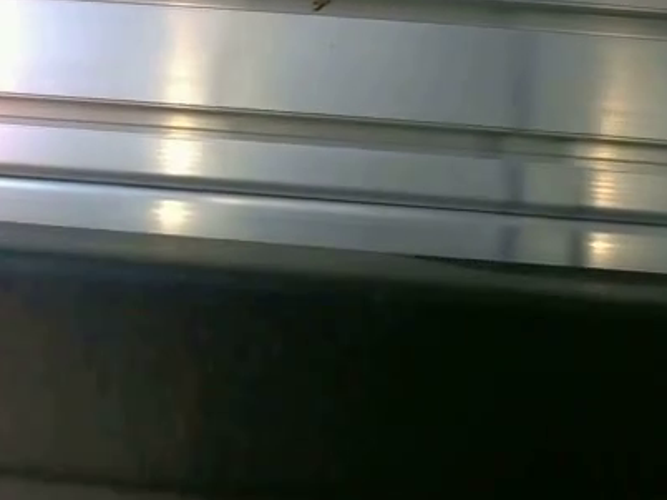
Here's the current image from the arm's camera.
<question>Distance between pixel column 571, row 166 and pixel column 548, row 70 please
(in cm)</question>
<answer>About 3.2 centimetres</answer>
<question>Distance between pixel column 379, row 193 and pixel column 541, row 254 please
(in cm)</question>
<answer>About 5.6 centimetres</answer>
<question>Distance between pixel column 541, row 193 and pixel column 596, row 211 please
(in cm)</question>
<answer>About 1.8 centimetres</answer>
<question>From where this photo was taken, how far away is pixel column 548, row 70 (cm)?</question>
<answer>About 20.8 centimetres</answer>
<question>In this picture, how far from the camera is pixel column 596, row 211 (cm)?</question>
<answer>About 21.1 centimetres</answer>
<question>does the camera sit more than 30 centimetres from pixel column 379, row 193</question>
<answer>No</answer>
